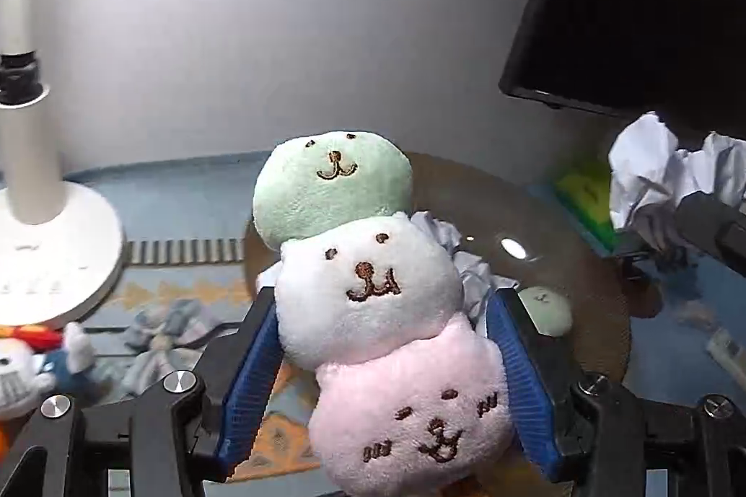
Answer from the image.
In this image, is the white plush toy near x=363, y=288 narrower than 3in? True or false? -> true
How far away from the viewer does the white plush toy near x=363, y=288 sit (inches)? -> 4.3
